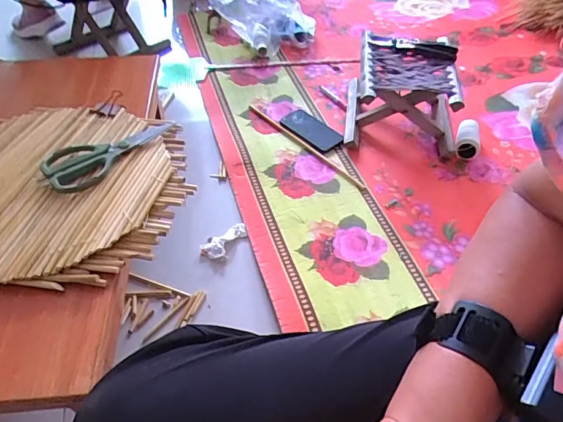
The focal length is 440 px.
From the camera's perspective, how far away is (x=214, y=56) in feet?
4.31

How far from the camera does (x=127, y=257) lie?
564 millimetres

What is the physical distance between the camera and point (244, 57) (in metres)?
1.26

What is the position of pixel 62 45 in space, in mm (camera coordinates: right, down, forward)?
(-679, -513, 1366)

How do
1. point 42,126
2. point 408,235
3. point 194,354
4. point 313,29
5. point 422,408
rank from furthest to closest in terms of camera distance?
point 313,29
point 408,235
point 42,126
point 194,354
point 422,408

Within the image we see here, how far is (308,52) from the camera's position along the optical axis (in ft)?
4.17

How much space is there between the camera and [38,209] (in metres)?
0.60

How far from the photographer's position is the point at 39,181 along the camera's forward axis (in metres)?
0.62

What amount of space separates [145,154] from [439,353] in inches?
21.12

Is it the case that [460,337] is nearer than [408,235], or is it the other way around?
[460,337]

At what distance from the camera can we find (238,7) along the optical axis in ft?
3.97

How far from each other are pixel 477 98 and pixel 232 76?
2.160ft

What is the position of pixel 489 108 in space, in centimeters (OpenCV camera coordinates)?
(53.2, -26.3, 112.5)

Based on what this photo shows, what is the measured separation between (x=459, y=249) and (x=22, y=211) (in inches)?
29.46

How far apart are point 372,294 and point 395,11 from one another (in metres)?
1.02

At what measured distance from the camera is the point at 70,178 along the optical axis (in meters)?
0.63

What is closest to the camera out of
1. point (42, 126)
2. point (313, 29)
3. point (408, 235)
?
point (42, 126)

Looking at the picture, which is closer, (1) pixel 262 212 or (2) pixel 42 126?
(2) pixel 42 126

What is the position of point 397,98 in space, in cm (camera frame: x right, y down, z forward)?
(25.3, -24.7, 96.4)

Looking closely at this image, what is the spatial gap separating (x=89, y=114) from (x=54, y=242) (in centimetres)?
26.4

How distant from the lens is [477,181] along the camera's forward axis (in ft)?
3.17

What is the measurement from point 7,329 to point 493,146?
3.330ft

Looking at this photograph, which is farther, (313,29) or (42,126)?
(313,29)
